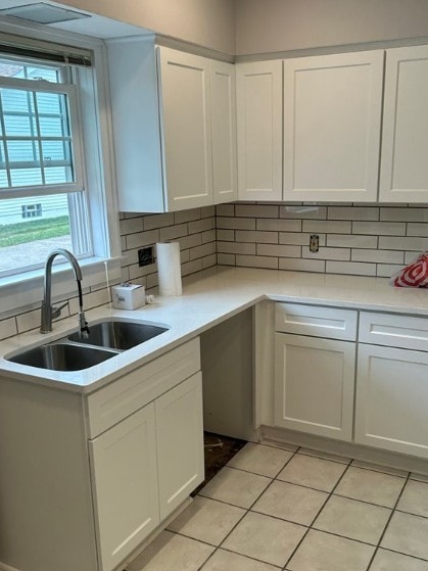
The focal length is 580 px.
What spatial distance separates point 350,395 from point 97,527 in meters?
1.47

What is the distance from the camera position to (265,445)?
10.6 ft

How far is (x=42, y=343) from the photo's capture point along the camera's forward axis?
2331 mm

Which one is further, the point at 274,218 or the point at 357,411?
the point at 274,218

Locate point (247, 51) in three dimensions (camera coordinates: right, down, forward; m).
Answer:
(0.18, -1.25, 3.19)

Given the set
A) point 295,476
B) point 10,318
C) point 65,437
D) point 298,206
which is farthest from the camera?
point 298,206

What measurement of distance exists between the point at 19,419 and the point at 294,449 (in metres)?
1.65

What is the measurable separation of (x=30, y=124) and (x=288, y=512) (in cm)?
206

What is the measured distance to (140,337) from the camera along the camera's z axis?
263cm

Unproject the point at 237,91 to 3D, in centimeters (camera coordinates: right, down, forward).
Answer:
(13, -106, 325)

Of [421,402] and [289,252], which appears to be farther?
[289,252]

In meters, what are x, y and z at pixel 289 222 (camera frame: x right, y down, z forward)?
(0.46, -0.38, 3.51)

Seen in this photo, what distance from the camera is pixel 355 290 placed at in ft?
9.95

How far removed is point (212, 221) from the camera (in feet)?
12.3

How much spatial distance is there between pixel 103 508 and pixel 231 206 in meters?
2.17

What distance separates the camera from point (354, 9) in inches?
114

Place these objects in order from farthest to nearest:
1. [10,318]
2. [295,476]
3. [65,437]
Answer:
[295,476] → [10,318] → [65,437]

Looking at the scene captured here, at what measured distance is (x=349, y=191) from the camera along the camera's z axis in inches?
119

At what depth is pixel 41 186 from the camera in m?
2.58

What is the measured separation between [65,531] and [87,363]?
0.66m

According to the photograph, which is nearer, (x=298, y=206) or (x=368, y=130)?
(x=368, y=130)

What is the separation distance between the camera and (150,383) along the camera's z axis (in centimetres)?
222

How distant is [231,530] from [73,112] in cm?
202
